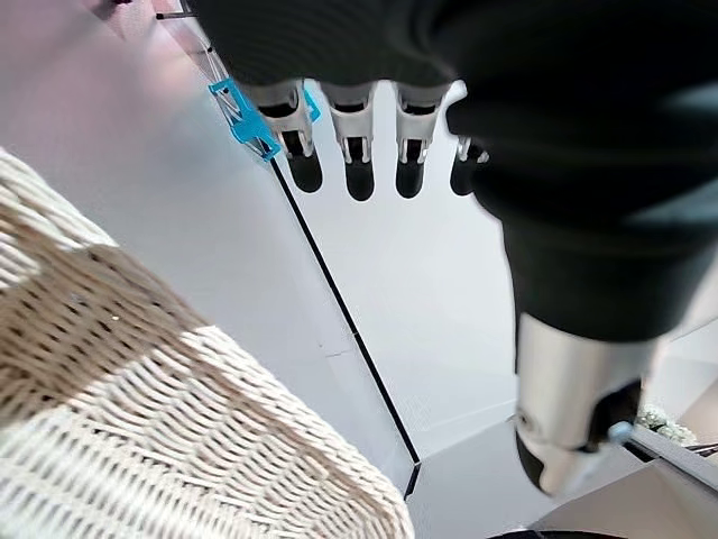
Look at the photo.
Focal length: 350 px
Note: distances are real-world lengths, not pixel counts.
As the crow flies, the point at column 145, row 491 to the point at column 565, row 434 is 16 centimeters.
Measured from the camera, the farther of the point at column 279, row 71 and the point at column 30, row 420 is the point at column 30, row 420.
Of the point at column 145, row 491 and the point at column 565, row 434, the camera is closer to the point at column 565, row 434.
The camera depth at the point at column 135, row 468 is 14 centimeters.
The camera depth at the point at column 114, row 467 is 14 centimeters.
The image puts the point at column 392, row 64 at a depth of 7 centimeters.
